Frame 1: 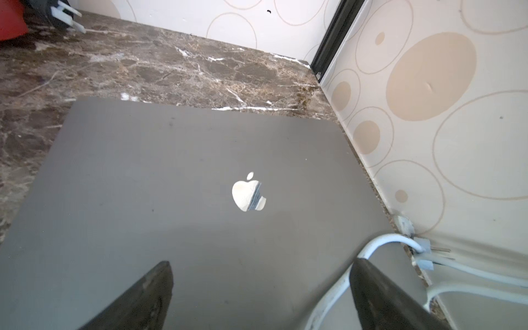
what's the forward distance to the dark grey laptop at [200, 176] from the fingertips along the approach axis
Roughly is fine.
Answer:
Approx. 8 centimetres
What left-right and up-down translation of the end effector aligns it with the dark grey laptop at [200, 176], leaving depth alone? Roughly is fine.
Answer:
Left by 6 centimetres, then up by 0 centimetres
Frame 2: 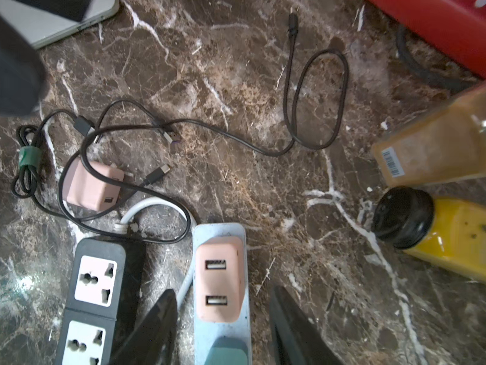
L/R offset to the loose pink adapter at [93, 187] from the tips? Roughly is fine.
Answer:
Left by 12 centimetres
